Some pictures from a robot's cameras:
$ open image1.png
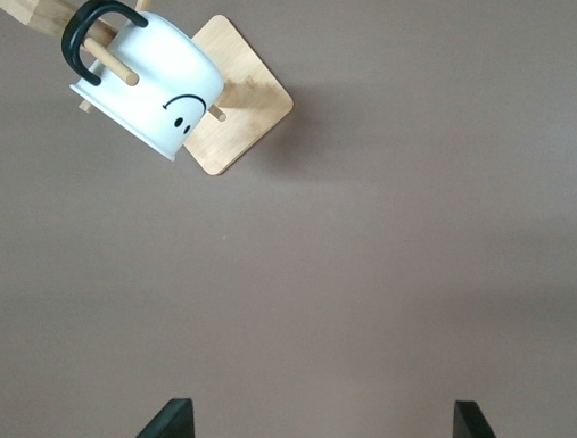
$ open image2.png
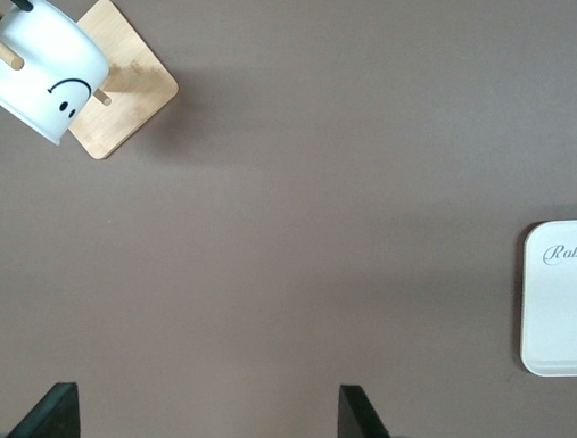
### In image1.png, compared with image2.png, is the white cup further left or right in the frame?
right

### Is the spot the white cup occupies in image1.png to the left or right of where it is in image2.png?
right

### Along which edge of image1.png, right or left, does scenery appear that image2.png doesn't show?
left

